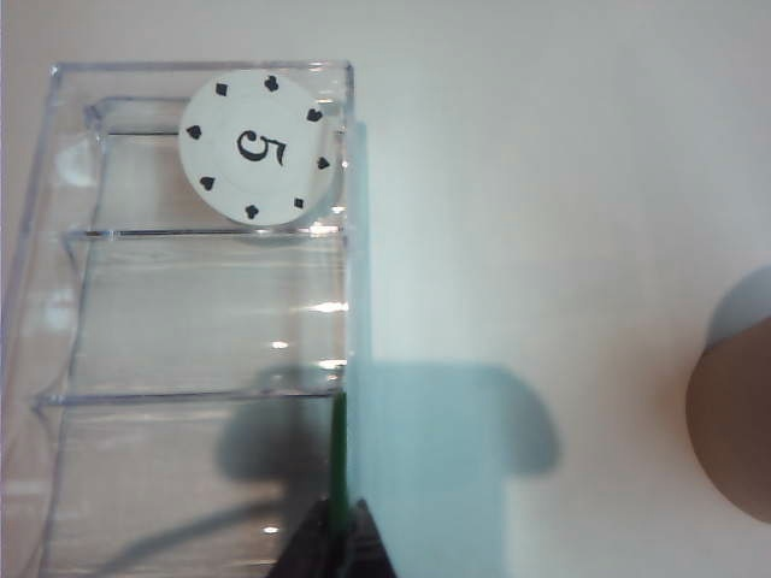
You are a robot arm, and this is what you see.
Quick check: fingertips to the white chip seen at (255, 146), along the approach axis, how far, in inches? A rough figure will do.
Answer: 3in
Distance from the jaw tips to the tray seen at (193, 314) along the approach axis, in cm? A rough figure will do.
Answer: 6cm
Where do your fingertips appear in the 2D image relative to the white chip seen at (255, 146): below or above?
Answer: Below
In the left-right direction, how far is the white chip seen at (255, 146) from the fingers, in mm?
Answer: Left 28mm
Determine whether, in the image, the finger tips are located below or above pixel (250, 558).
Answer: Above
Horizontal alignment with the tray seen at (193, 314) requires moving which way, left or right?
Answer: Left
